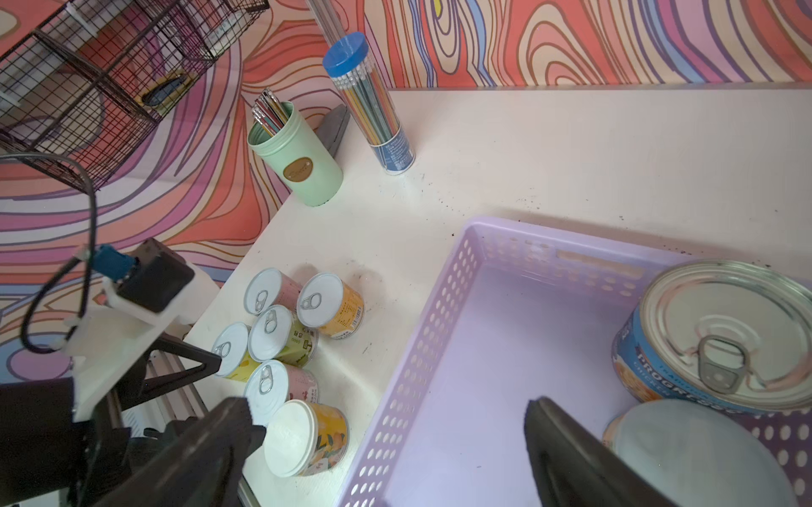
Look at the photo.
Relative to the jaws, the side-to-side position of the small can near x=331, y=305 is 8.4 centimetres to the left.
Lining my fingers up with the lilac basket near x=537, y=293 takes a sideways move of 17.0 centimetres to the right.
In the end effector's own frame, reaching the frosted white lid near x=289, y=444 takes a move of 11.0 centimetres to the left, 21.4 centimetres down and 12.0 centimetres forward.
